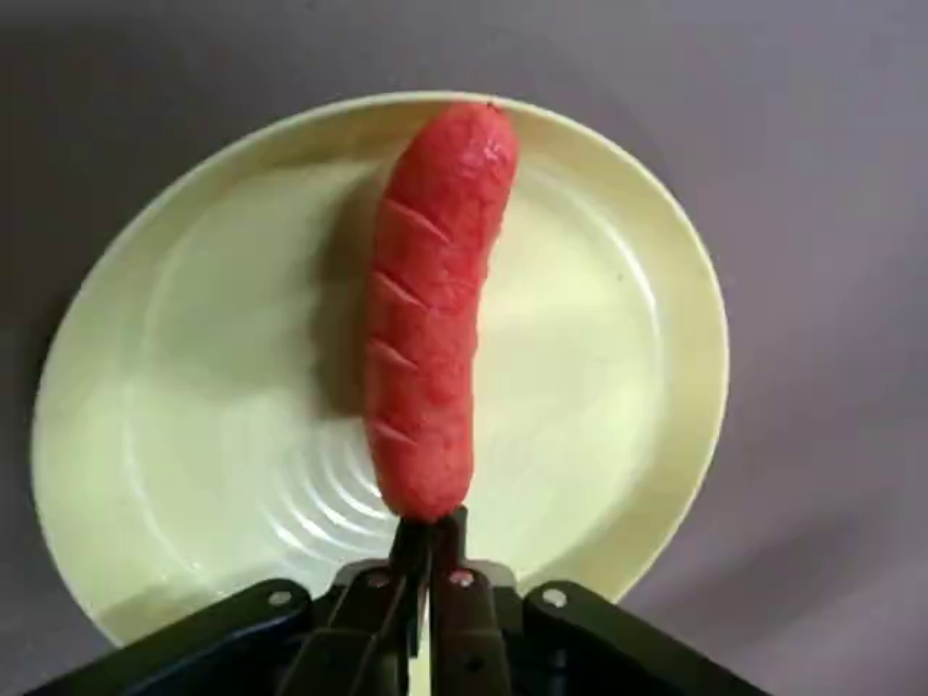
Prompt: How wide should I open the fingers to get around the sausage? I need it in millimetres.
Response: 24

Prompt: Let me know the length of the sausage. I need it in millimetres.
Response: 91

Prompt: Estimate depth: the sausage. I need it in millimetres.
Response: 115

